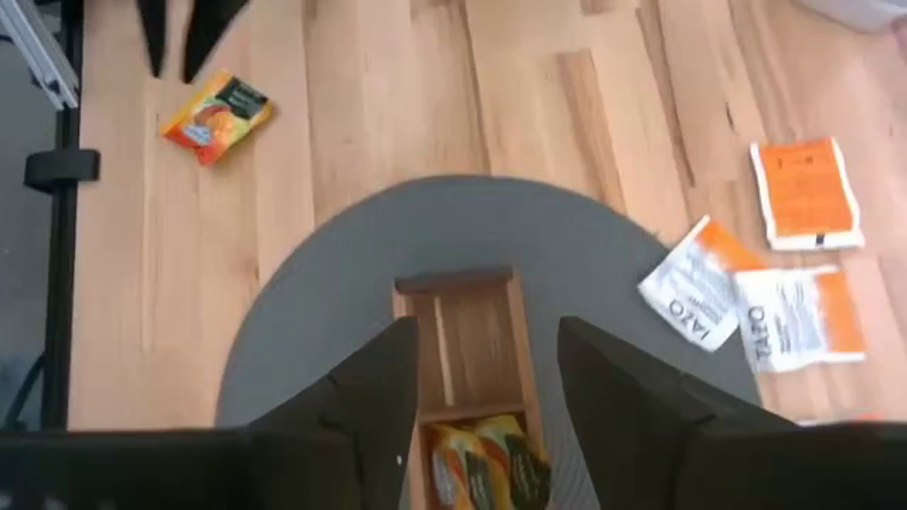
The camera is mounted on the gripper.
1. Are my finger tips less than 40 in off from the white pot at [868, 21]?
Yes.
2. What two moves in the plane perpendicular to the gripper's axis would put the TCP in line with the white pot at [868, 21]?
Right 11.9 in and up 4.0 in.
